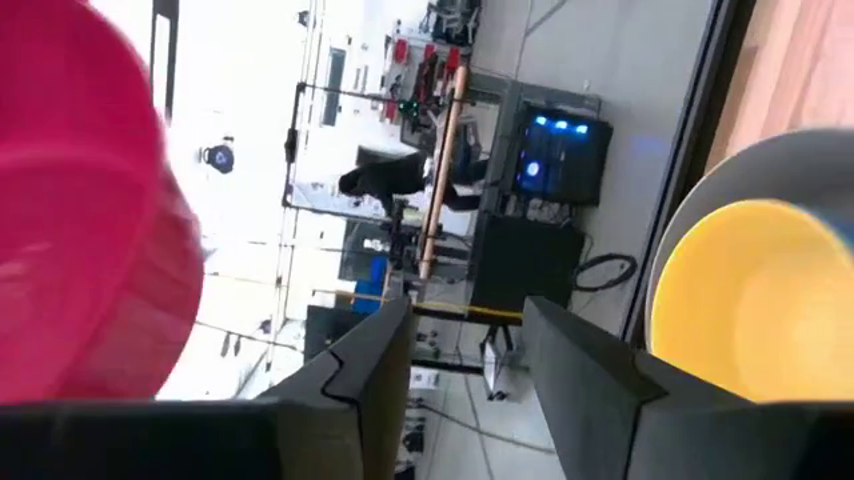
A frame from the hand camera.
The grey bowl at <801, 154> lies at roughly 19cm from the camera.
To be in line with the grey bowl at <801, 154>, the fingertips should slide 16cm to the right.
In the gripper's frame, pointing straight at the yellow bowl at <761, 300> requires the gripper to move down.
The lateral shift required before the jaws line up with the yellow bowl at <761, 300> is 17cm to the right.
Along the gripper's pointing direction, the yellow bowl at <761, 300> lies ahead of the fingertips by 12cm.
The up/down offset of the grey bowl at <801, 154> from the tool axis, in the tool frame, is 3cm up.
